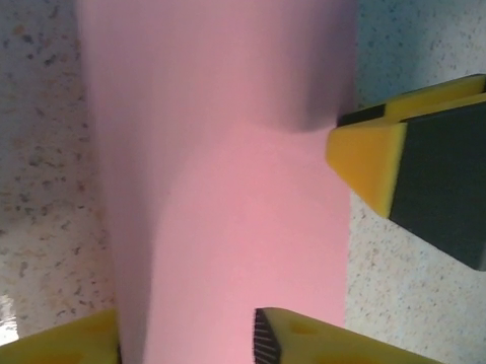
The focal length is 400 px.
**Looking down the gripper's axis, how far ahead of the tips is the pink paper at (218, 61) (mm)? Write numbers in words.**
eighty-three millimetres

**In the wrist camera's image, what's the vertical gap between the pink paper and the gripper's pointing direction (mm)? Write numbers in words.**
forty-five millimetres up

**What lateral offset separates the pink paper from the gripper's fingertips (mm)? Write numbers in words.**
six millimetres to the right

